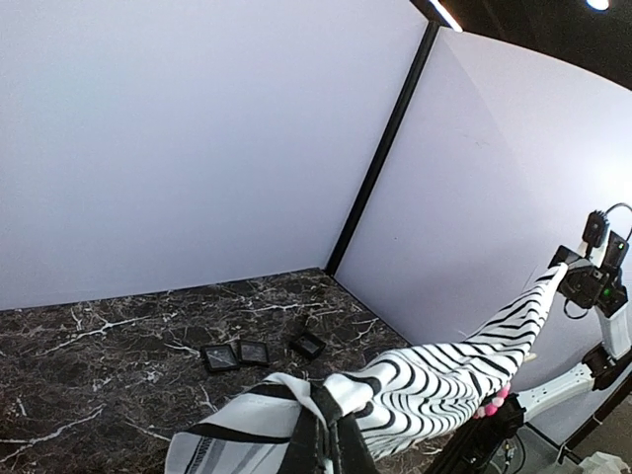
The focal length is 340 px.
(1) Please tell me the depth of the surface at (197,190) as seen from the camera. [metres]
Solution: ~0.73 meters.
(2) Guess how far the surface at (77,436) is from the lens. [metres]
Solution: ~0.38 meters.
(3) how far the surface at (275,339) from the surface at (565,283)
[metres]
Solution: ~0.63 meters.
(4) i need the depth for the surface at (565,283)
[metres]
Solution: ~0.40 meters.
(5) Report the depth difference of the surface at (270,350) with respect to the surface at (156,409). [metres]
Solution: ~0.67 meters.
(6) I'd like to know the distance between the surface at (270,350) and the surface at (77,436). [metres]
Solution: ~0.47 meters.
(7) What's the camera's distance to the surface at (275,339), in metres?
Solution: ~0.79 meters.
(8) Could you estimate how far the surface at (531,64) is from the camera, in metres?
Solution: ~0.72 meters.
